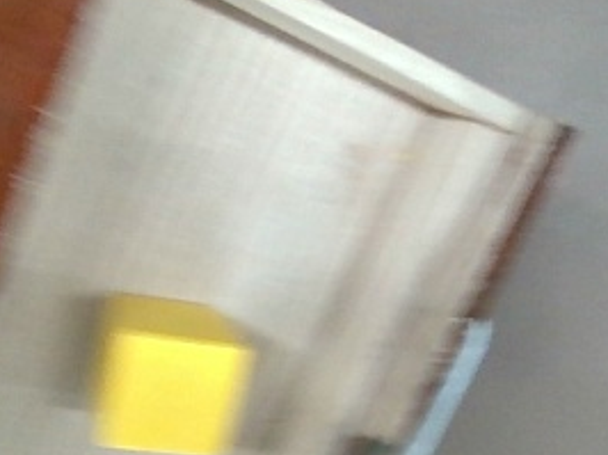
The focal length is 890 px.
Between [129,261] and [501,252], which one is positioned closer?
[501,252]

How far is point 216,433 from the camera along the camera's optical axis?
35.5 cm

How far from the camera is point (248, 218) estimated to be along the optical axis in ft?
1.258

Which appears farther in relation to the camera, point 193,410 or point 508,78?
point 508,78

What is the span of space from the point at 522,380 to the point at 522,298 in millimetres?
55

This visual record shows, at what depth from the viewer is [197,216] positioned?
37.8cm

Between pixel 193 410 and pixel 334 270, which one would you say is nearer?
pixel 193 410

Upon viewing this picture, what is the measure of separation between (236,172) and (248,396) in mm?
102

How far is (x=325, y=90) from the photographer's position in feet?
1.250

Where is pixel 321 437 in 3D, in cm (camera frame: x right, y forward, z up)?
(0.7, 38.3, -9.2)

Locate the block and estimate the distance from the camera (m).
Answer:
[174,385], 0.343 m

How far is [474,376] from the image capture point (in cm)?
55.9

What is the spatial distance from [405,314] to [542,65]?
8.72 inches

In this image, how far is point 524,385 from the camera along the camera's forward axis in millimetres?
569

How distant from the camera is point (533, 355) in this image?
56.6cm

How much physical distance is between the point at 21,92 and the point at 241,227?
0.145 m

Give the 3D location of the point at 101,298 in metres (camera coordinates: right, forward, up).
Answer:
(-0.087, 0.374, -0.031)

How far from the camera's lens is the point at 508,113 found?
1.166ft
